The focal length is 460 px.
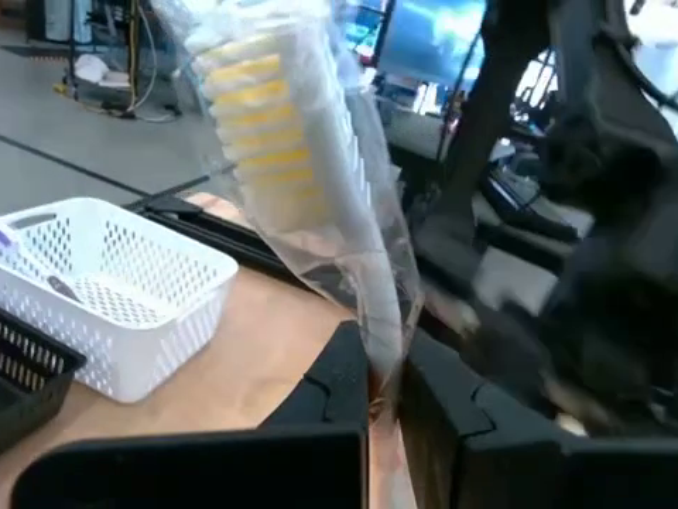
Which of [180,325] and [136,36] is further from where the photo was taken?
[136,36]

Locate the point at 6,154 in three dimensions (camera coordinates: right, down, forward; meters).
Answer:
(-1.986, -0.594, 2.707)

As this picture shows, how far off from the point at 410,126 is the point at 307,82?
3.568 ft

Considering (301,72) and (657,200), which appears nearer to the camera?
(301,72)

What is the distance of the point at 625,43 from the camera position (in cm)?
31.5

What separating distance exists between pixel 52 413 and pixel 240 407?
14.1cm

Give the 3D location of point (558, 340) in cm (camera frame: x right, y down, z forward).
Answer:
(10.2, 4.0, 21.1)

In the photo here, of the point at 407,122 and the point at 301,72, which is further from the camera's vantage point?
the point at 407,122

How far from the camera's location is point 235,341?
47.1 cm

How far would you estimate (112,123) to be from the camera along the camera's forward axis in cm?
373.2

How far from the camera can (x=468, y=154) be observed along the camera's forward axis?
0.51 m

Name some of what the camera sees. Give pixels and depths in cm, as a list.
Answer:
- wrapped toothbrush (308,157): 8.1 cm

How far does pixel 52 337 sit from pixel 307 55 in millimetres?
358

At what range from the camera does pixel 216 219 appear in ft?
2.20

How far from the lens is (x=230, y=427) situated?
376mm

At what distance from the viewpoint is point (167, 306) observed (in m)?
0.48

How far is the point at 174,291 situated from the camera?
476mm

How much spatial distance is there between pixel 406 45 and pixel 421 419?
965 mm
